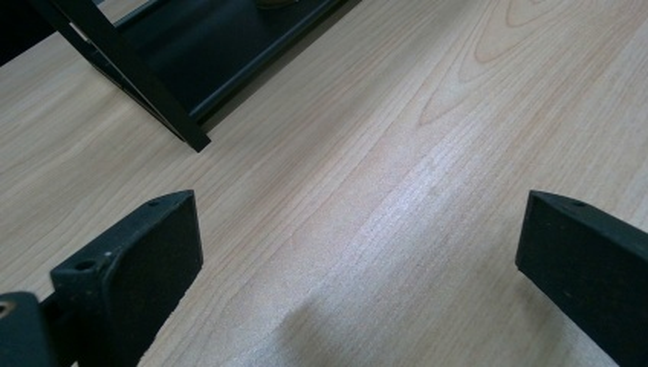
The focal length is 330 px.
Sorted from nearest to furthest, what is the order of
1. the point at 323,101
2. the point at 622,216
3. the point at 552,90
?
the point at 622,216
the point at 552,90
the point at 323,101

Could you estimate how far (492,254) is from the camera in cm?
8.0

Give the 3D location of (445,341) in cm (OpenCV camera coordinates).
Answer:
(2.6, 3.4, 7.1)

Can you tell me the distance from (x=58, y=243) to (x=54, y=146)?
0.263 feet

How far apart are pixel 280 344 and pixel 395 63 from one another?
11.3 centimetres

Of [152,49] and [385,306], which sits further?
[152,49]

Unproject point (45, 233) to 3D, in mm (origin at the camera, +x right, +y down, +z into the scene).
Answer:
(-115, 20, 135)

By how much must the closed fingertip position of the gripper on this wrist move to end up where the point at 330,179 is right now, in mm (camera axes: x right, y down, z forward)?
(-7, -9, -5)

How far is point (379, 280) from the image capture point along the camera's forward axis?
0.084m

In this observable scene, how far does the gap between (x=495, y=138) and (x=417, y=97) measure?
3.3 centimetres

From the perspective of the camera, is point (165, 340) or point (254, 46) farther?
point (254, 46)

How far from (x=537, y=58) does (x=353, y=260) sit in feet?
0.314

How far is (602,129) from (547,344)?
2.46 inches

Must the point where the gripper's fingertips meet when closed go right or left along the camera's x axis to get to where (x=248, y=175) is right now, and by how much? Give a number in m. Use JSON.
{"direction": "left", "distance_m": 0.037}

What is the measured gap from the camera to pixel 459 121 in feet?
0.354

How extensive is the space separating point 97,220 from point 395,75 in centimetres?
13.2

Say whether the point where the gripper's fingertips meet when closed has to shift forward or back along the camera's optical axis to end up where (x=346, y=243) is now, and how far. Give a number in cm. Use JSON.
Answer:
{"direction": "back", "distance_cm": 2.1}

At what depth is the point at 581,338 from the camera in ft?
0.214

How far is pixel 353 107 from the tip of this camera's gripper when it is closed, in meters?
0.039

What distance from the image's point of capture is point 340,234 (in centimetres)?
9.5

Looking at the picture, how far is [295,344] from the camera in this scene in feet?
0.263

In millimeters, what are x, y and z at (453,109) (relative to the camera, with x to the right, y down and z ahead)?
(44, -25, 112)

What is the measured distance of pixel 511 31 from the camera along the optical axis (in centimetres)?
12.8

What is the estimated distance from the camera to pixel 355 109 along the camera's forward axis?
12.7cm

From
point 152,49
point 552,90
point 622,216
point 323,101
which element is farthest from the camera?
point 152,49

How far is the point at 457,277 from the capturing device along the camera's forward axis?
79 millimetres

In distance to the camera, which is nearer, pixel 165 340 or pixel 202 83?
pixel 165 340
